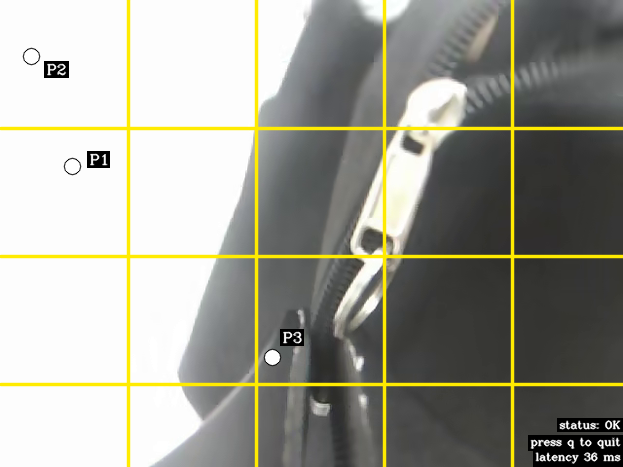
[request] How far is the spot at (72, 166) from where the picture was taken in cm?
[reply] Approx. 24.6 centimeters.
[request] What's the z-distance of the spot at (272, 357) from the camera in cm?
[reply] Approx. 9.3 centimeters.
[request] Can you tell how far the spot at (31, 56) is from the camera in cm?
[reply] Approx. 30.0 centimeters.
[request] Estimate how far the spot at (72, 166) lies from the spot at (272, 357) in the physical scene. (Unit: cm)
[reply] Approx. 19.9 centimeters.
